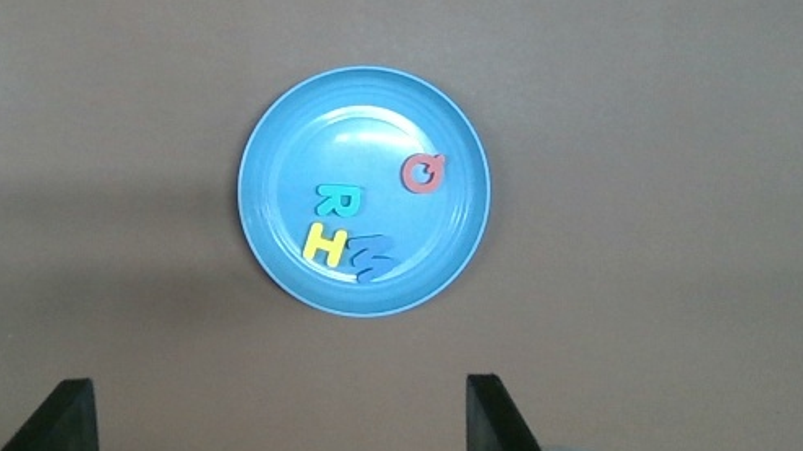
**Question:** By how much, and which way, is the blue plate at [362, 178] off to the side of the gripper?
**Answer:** Right: 1.8 inches

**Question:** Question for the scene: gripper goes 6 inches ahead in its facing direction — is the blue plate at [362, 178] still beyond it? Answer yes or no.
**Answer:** Yes

